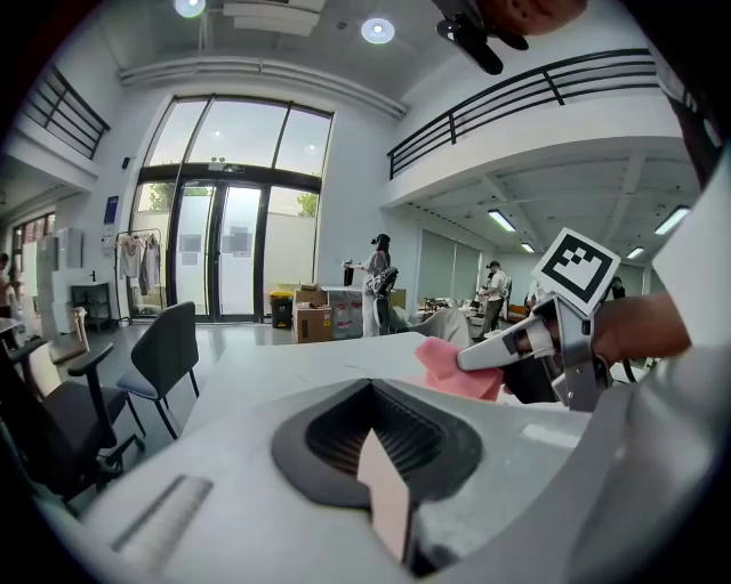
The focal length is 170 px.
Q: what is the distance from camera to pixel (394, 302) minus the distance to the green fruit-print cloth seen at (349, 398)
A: Not in frame.
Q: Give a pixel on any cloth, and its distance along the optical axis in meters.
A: (451, 367), 0.19 meters
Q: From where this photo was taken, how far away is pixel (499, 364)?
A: 0.15 meters.
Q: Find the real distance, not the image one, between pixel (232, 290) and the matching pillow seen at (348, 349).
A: No matching pillow in this image.
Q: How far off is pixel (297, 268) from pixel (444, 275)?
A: 3.44 meters.
